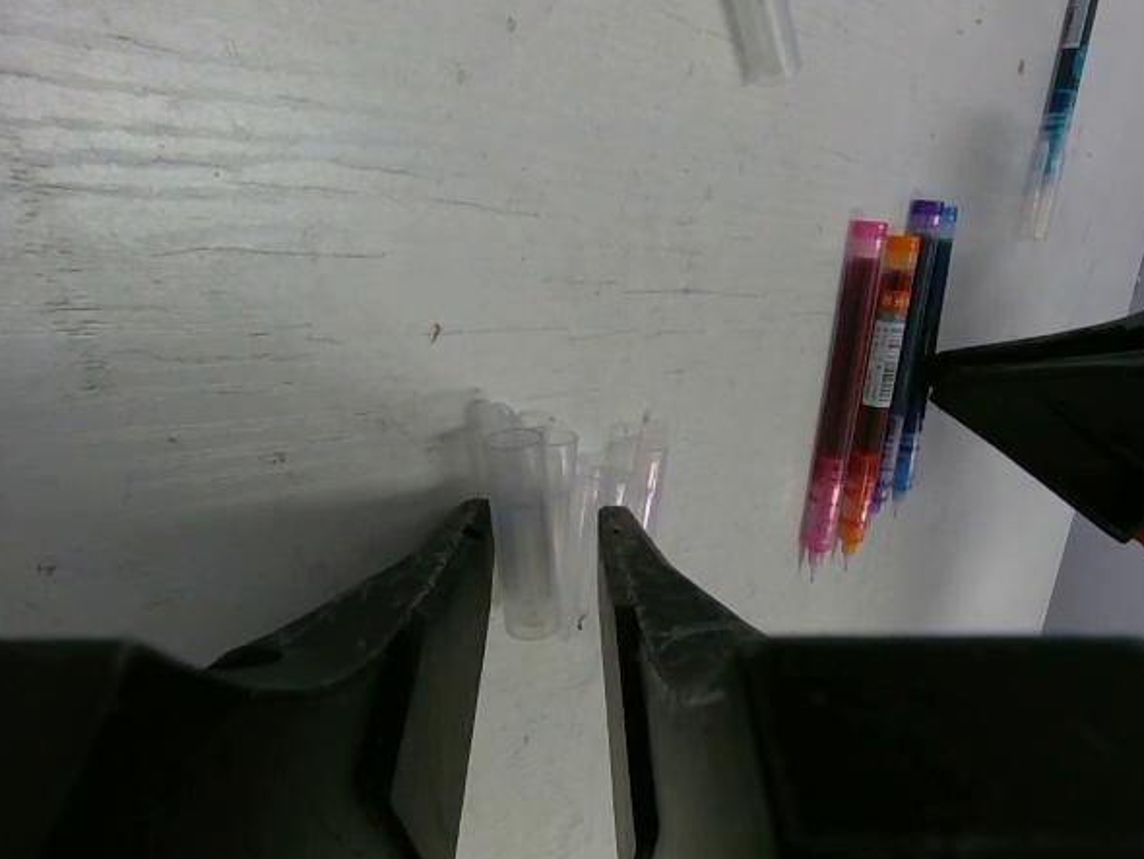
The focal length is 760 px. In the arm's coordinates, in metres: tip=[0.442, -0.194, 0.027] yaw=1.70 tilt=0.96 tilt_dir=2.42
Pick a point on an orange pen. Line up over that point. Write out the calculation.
Orange pen: pixel (900, 245)
Where the gripper would land: (518, 511)
Error right in the image ~ 0.167 m
Error up in the image ~ 0.044 m
Image right, in the arm's axes = (cos(yaw), sin(yaw)) = (cos(1.70), sin(1.70)) = (-0.129, 0.992)
Image up, in the arm's axes = (-sin(yaw), cos(yaw)) = (-0.992, -0.129)
Move = error right * image right + error up * image up = 0.167 * (-0.129, 0.992) + 0.044 * (-0.992, -0.129) = (-0.065, 0.160) m
Goal = tip + move = (0.442, -0.194) + (-0.065, 0.160) = (0.377, -0.034) m
Distance to move = sqrt((-0.065)**2 + 0.160**2) = 0.173 m
Already lined up (within 0.02 m)? 0.173 >= 0.02, so no
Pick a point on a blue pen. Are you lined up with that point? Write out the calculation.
Blue pen: pixel (1080, 12)
Where the gripper would land: (518, 511)
Error right in the image ~ 0.322 m
Error up in the image ~ 0.134 m
Image right, in the arm's axes = (cos(yaw), sin(yaw)) = (cos(1.70), sin(1.70)) = (-0.129, 0.992)
Image up, in the arm's axes = (-sin(yaw), cos(yaw)) = (-0.992, -0.129)
Move = error right * image right + error up * image up = 0.322 * (-0.129, 0.992) + 0.134 * (-0.992, -0.129) = (-0.174, 0.302) m
Goal = tip + move = (0.442, -0.194) + (-0.174, 0.302) = (0.268, 0.108) m
Distance to move = sqrt((-0.174)**2 + 0.302**2) = 0.349 m
Lined up (within 0.02 m)? 0.349 >= 0.02, so no
